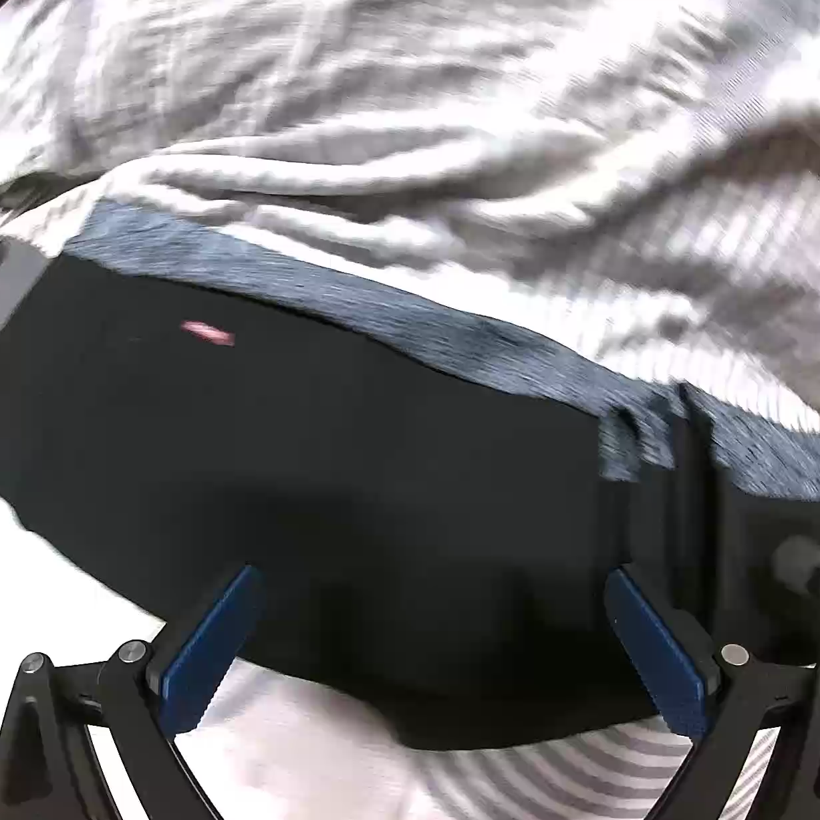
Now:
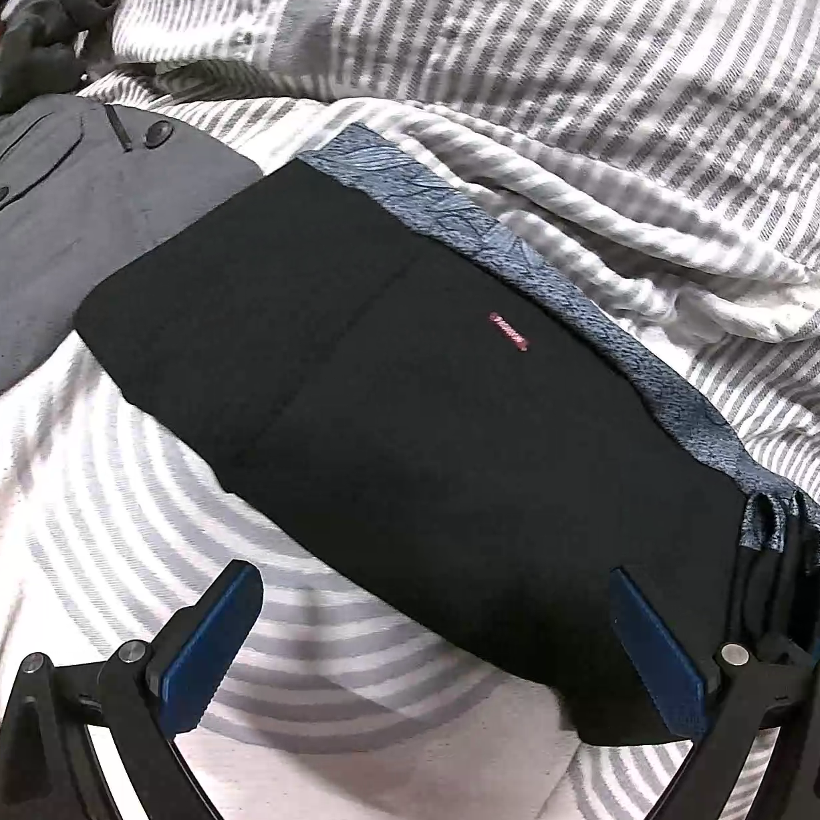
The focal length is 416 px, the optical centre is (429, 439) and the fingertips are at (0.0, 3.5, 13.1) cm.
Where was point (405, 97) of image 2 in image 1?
[152, 150]
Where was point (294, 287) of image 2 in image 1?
[47, 360]
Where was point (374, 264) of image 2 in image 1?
[100, 318]
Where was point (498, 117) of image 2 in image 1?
[217, 133]
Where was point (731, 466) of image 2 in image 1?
[559, 387]
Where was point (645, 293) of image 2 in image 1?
[397, 231]
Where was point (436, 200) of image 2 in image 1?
[156, 238]
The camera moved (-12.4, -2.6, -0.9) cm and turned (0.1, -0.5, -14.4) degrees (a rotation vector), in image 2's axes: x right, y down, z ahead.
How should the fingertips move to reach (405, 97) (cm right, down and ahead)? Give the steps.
Match in image 1: (152, 150)
Lens distortion: too large to triangulate
Estimated depth ≈ 20.3 cm
Right of the camera ≈ -1.6 cm
Down from the camera ≈ -22.4 cm
Offset = (right, down, depth) − fingertips = (-1.6, -22.4, 20.3) − (0.0, 3.5, 13.1) = (-1.6, -25.9, 7.2) cm
Would closing now pinch that exact spot? no
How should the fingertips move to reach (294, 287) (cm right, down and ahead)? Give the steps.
Match in image 1: (47, 360)
Lens distortion: too large to triangulate
Estimated depth ≈ 15.2 cm
Right of the camera ≈ -5.4 cm
Down from the camera ≈ -6.1 cm
Offset = (right, down, depth) − fingertips = (-5.4, -6.1, 15.2) − (0.0, 3.5, 13.1) = (-5.4, -9.6, 2.1) cm
Would closing now pinch that exact spot? no
